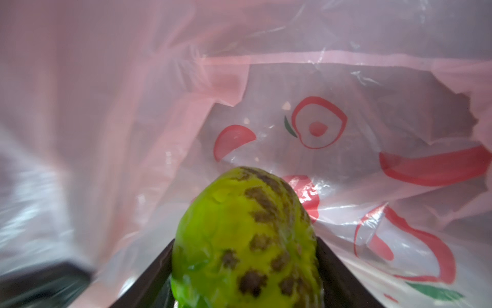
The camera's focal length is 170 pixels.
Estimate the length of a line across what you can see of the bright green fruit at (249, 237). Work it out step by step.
True span ≈ 6.1 cm
Opposite edges: (175, 237), (315, 237)
Span in pixels = 315 − 175 = 140 px
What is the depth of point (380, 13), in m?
0.141
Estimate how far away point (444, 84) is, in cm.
12.7
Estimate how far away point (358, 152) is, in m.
0.153
